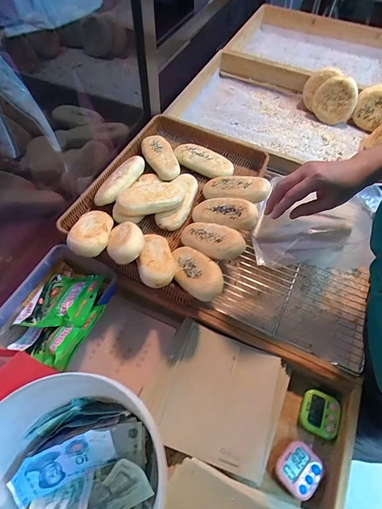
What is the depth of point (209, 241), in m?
0.53
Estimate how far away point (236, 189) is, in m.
0.60
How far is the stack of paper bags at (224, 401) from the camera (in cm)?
49.2
